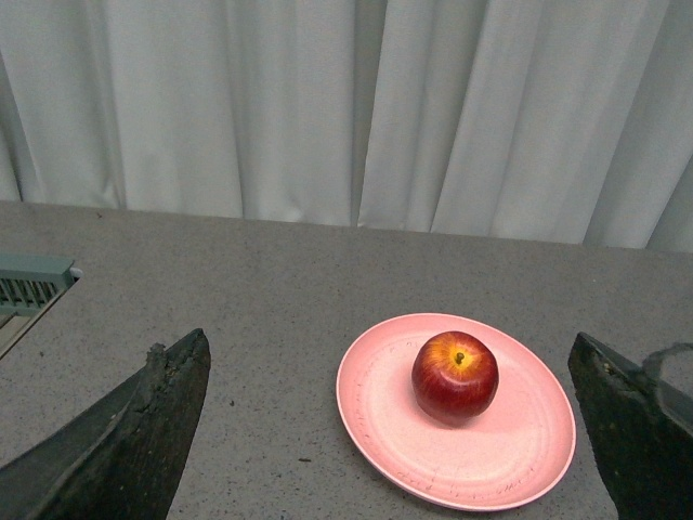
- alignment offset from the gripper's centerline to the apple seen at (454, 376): Right 8.5 cm; down 20.6 cm
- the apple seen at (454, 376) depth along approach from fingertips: 20.1 cm
